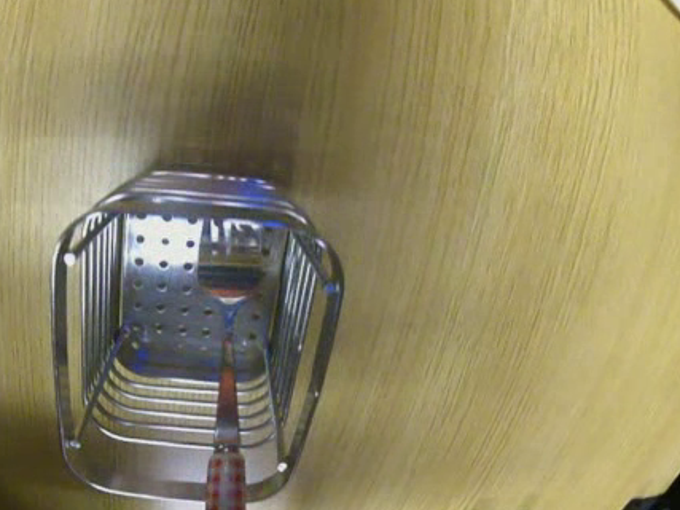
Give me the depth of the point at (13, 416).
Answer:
8.8 in or so.
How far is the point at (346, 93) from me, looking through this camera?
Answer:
I'd say 7.9 in.
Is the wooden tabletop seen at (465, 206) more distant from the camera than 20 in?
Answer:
No
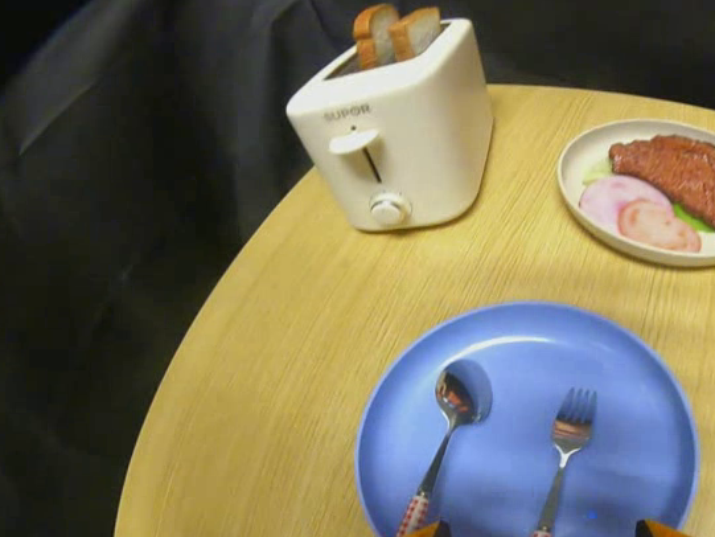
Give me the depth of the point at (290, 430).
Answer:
12.0 in or so.
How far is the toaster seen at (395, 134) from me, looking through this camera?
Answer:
I'd say 11.6 in.
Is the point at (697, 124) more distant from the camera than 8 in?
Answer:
Yes
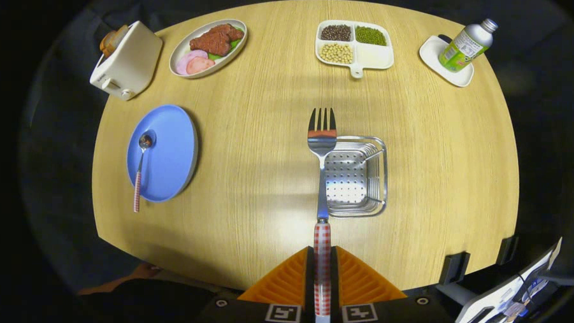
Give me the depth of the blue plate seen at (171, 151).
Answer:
14.1 in or so.
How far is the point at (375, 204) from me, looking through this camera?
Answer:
I'd say 11.0 in.
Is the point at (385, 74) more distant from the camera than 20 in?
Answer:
No
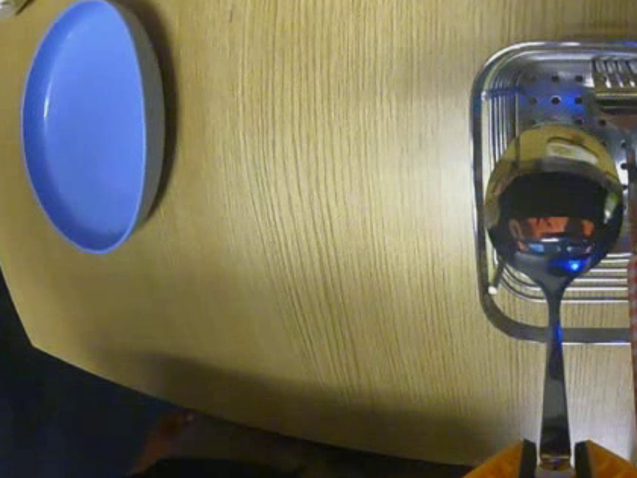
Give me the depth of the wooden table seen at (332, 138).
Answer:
10.2 in or so.
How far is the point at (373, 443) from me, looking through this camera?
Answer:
I'd say 13.3 in.
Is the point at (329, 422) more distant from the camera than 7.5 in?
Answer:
Yes
